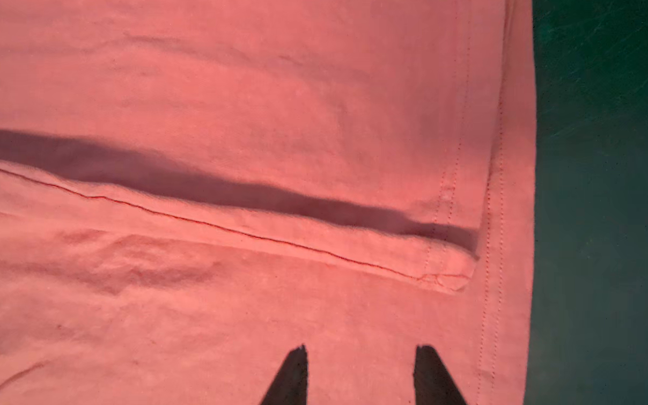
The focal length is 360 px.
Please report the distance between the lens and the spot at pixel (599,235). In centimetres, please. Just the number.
15.9
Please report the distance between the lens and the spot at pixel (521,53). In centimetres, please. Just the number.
15.4
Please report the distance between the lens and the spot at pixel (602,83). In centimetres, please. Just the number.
14.9
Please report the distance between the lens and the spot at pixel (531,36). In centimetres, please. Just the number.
15.1
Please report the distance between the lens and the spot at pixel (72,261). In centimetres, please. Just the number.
22.0
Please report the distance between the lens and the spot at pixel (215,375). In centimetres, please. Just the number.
21.2
